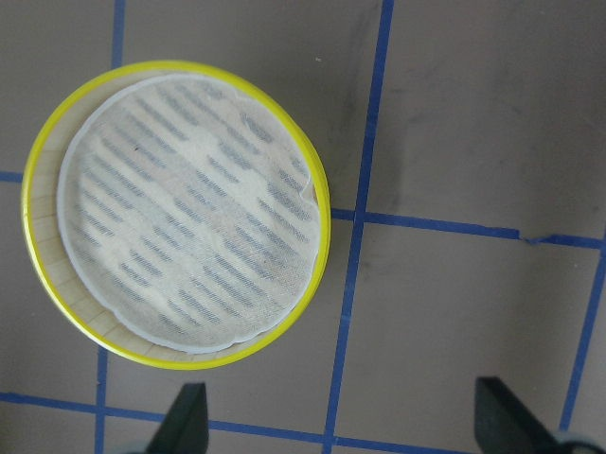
(1) How far does the camera sit from the surface at (577,328) (inches)? Tell me briefly.
Solution: Close to 17.0 inches.
(2) Depth to the surface at (71,271), please. Use inches. Tell me briefly.
Solution: 13.5 inches, roughly.
(3) Are the camera and the surface at (554,77) less than 38 inches apart? Answer yes or no.
Solution: Yes
(4) How far apart, point to point, are the surface at (261,227) and the surface at (520,157) (inches)? Tell me briefly.
Solution: About 9.9 inches apart.
(5) Taking depth into account, what's the distance between the surface at (192,305) and the surface at (459,297) (inches)? Tell me briefly.
Solution: Just about 10.0 inches.
(6) Please report the distance between the lens and the surface at (520,157). Use inches. Tell me briefly.
Solution: Roughly 16.1 inches.
